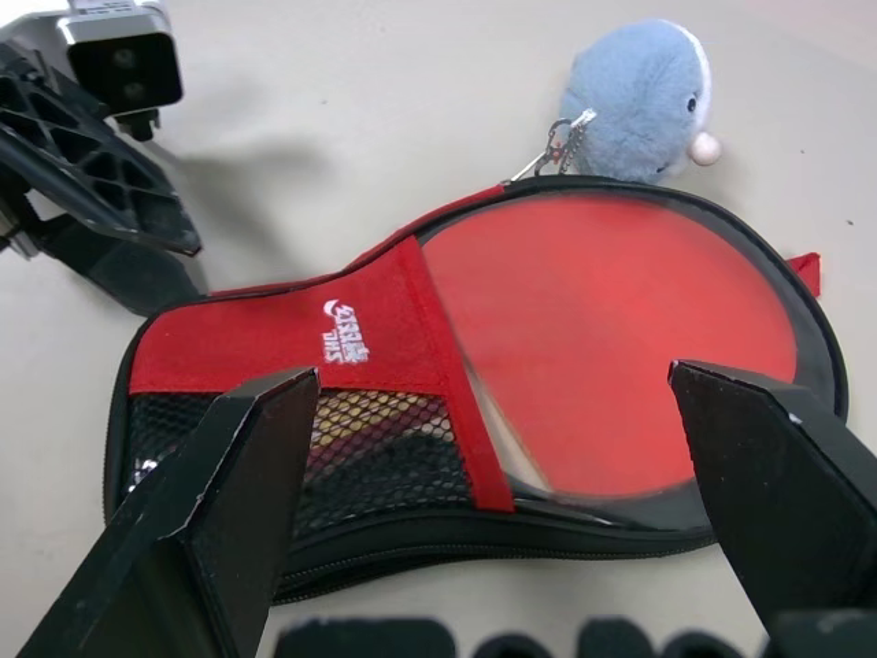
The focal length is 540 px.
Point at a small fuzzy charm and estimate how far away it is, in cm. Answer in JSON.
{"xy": [644, 76], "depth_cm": 23.1}
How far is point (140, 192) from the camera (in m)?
0.140
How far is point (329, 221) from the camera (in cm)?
23.6
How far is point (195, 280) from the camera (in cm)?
21.6
